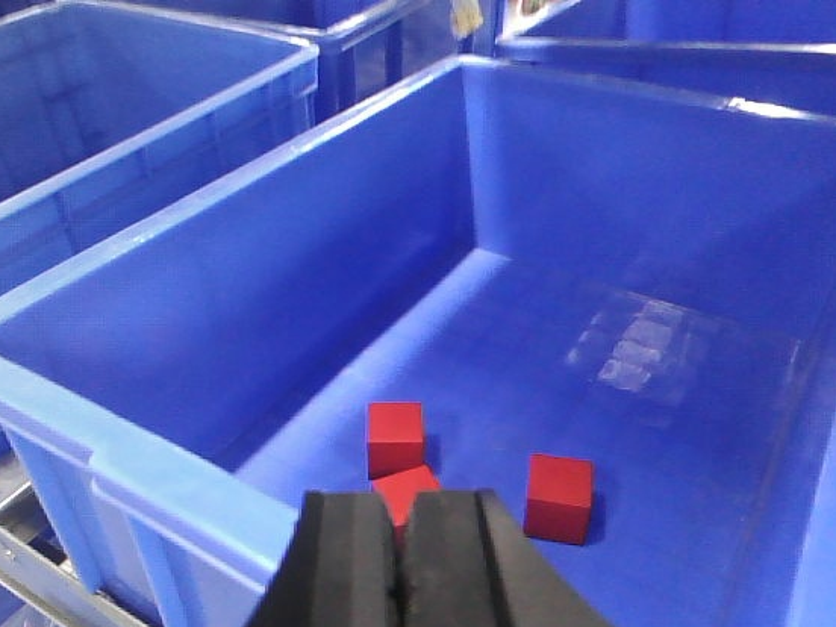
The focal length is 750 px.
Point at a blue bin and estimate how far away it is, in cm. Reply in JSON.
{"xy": [68, 117], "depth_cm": 78.6}
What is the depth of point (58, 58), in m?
0.755
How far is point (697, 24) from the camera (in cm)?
99.6
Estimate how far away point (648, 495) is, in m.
0.464
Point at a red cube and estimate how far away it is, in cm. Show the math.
Location: (559, 480)
Edges: (555, 539), (564, 457)
Size in the image = √((564 − 555)² + (539 − 457)²) = 82 px
Physical size ≈ 4.6 cm
Depth = focal length × physical size ÷ size in the image = 750 × 4.6 ÷ 82 = 42.1 cm
